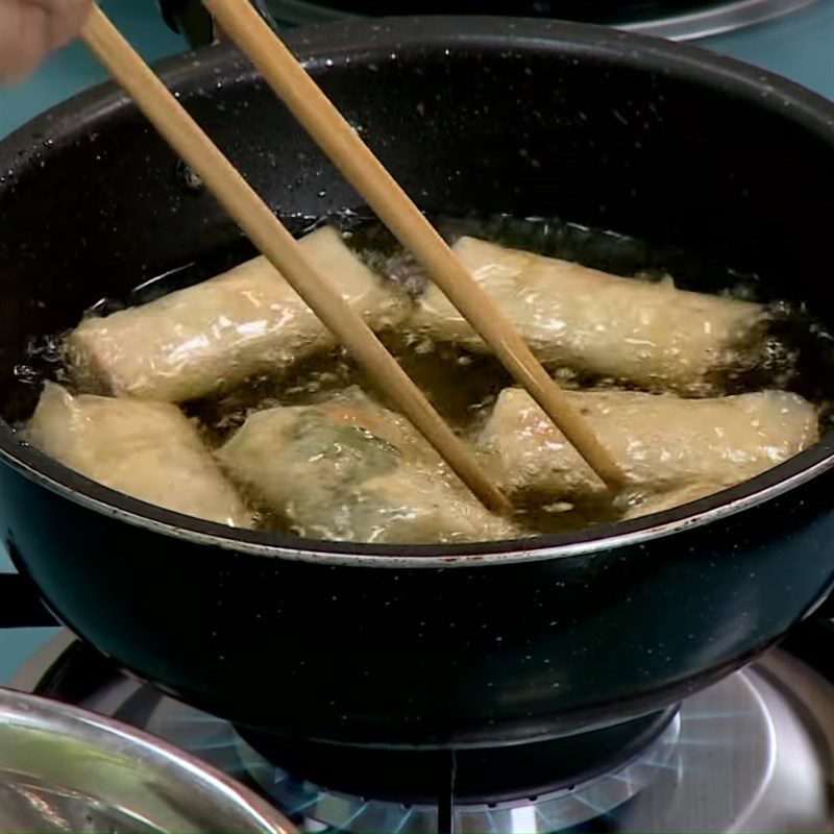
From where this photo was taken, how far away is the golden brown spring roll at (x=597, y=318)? Maybe 64 cm.
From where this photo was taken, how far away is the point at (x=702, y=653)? Maybe 51 cm.
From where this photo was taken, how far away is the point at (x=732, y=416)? Maybe 60 cm.
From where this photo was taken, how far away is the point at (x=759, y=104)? Maybe 61 cm.
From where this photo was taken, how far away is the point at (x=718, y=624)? Maybe 51 cm.
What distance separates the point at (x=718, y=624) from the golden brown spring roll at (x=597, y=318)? Approximately 15 cm.
